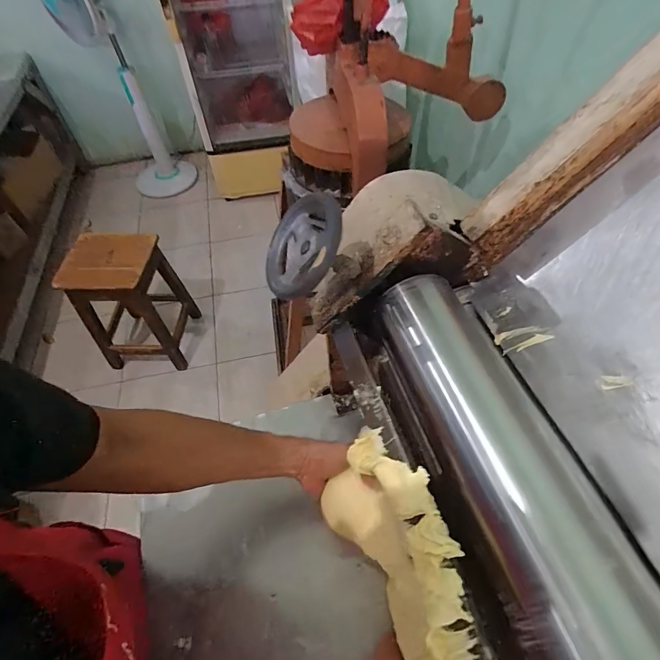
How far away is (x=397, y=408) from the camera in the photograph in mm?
522

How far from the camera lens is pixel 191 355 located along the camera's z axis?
1799 mm

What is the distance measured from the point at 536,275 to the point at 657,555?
1.026ft

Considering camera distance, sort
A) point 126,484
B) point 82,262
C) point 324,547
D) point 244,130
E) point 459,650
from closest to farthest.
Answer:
point 459,650, point 126,484, point 324,547, point 82,262, point 244,130

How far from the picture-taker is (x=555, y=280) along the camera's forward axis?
1.587ft

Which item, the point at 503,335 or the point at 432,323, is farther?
the point at 503,335

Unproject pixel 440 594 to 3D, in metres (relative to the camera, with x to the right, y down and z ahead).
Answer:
(0.094, 0.226, 0.338)

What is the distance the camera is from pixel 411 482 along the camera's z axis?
392 millimetres

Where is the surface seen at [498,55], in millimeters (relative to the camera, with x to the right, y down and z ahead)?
(453, -740, 1065)

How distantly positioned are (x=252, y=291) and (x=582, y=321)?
5.468 feet

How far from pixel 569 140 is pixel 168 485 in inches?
23.46

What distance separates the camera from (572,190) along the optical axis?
47.3 centimetres

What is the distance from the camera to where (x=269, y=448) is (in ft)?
1.699

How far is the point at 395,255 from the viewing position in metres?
0.456

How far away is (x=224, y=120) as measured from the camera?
2313 mm

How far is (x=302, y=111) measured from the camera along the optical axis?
1.086 m

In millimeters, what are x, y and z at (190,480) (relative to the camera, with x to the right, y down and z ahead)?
(-167, 180, 474)

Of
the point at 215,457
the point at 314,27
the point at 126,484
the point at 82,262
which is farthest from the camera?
the point at 82,262

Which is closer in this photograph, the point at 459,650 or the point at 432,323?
the point at 459,650

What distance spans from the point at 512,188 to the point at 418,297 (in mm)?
168

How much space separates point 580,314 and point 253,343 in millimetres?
1466

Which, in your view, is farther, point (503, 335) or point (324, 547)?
point (324, 547)

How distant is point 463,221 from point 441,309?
13.2cm
